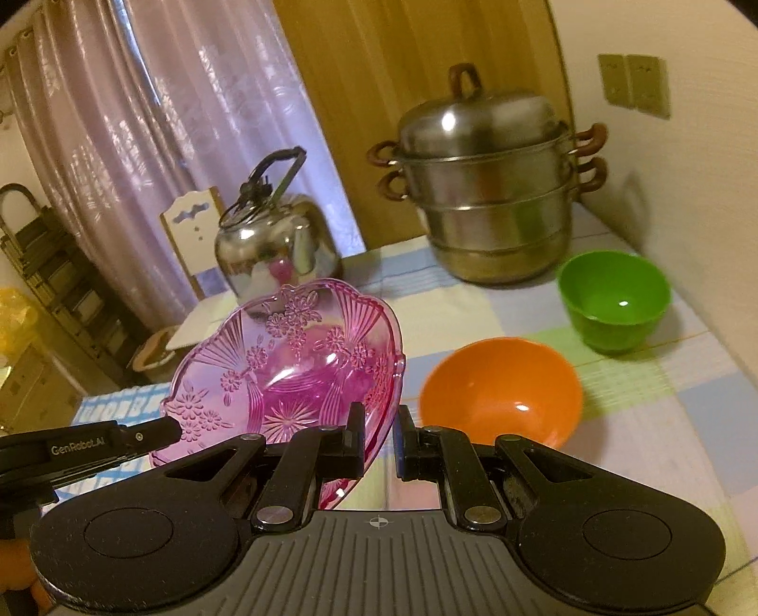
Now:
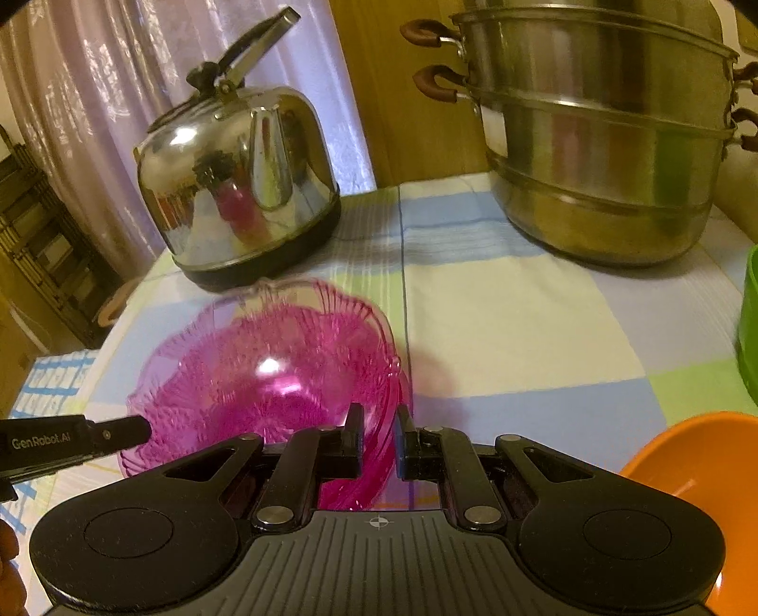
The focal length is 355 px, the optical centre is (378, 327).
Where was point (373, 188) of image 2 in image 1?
[363, 251]
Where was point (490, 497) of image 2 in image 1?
on the gripper
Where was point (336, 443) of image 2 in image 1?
on the gripper
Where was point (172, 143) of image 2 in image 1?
[239, 237]
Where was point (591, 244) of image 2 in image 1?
[482, 275]
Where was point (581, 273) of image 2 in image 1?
[481, 292]
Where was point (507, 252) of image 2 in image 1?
[438, 286]
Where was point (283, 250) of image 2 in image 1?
hidden
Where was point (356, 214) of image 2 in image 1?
[353, 270]
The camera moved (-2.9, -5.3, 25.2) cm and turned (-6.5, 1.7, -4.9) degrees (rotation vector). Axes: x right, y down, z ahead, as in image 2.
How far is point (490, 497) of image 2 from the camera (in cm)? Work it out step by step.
In image 1: it moves with the camera, so can't triangulate
Depth ≈ 6.1 cm
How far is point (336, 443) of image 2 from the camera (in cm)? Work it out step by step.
In image 1: it moves with the camera, so can't triangulate
Depth ≈ 9.4 cm
